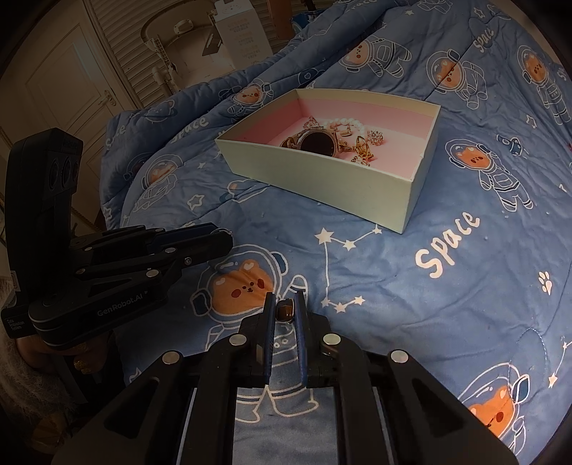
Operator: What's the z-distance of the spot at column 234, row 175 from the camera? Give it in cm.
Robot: About 23.8 centimeters.
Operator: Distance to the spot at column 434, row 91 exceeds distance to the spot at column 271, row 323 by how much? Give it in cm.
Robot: About 11.9 centimeters.
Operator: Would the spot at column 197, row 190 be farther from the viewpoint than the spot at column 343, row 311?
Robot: Yes.
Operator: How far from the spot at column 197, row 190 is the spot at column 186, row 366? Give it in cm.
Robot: About 21.0 centimeters.
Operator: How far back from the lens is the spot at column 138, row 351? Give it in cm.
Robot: About 13.1 centimeters.
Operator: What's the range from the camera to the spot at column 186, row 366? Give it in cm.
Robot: About 6.4 centimeters.
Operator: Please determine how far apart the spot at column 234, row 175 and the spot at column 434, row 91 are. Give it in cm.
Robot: About 31.6 centimeters.
